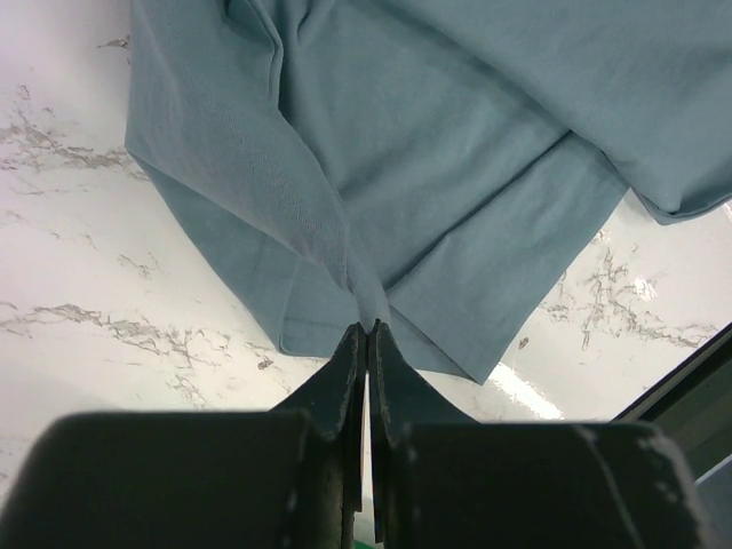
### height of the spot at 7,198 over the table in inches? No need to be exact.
Approximately 0 inches.

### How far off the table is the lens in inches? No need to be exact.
Approximately 10 inches.

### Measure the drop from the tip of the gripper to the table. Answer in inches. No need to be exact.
Approximately 5 inches.

